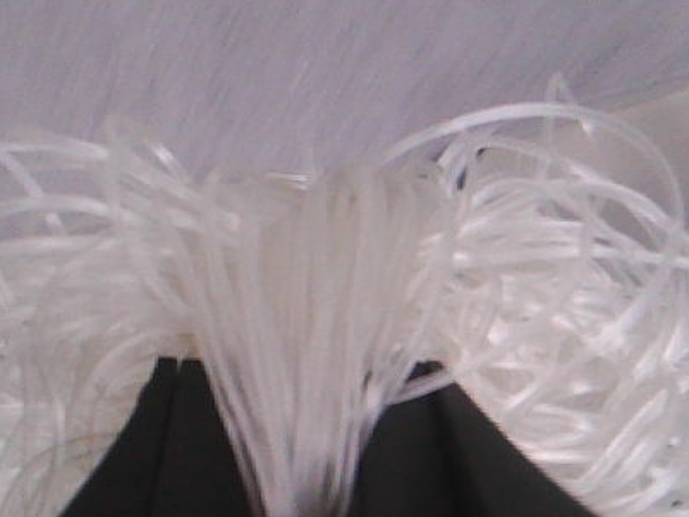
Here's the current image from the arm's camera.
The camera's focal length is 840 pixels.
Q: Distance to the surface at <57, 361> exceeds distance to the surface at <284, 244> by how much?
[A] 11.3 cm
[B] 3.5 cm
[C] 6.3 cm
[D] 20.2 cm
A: B
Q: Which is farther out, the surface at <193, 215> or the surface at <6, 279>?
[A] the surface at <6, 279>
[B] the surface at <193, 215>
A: A
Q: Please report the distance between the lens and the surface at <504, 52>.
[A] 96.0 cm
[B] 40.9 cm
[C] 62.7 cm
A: B
